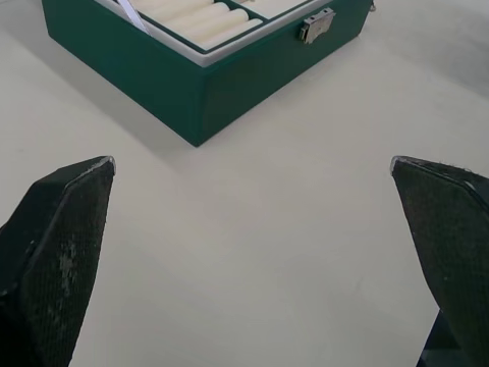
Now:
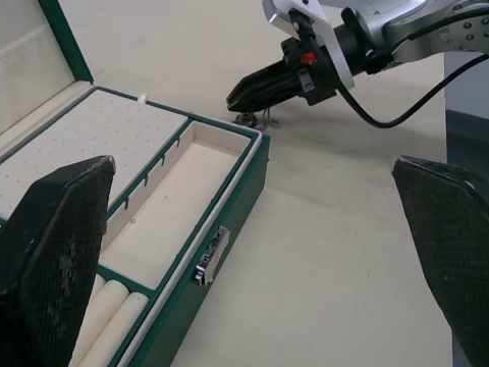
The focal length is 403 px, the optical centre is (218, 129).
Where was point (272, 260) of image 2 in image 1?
[355, 77]
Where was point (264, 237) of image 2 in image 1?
[352, 62]
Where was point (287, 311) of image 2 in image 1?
[361, 106]
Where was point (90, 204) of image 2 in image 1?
on the gripper
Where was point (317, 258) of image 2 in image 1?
[396, 85]
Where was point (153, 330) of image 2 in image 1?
[265, 38]
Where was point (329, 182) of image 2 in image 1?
[421, 47]
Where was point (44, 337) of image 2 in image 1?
on the gripper
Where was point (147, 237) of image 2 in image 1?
[264, 6]
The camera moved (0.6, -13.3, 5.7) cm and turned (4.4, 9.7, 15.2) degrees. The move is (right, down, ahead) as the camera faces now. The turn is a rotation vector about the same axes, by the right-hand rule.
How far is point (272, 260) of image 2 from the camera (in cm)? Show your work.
In image 1: (355, 77)
Lens distortion: small
Corrected for the turn = (355, 77) rotated by (-4.4, -9.7, -15.2) degrees = (269, 86)
Shift in y = 86 - 260 = -174 px
Pixels from centre = 86 - 129 = -43 px
Depth = (focal length * move down - pixels from centre * move ahead) / shift = (403 * (-13.3) - (-43) * 5.7) / (-174) = (-5359.9 - (-245.1)) / (-174) = -5114.8 / (-174) = 29.4 cm
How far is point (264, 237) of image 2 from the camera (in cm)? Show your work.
In image 1: (352, 62)
Lens distortion: small
Corrected for the turn = (352, 62) rotated by (-4.4, -9.7, -15.2) degrees = (262, 73)
Shift in y = 73 - 237 = -164 px
Pixels from centre = 73 - 129 = -56 px
Depth = (focal length * move down - pixels from centre * move ahead) / shift = (403 * (-13.3) - (-56) * 5.7) / (-164) = (-5359.9 - (-319.2)) / (-164) = -5040.7 / (-164) = 30.7 cm
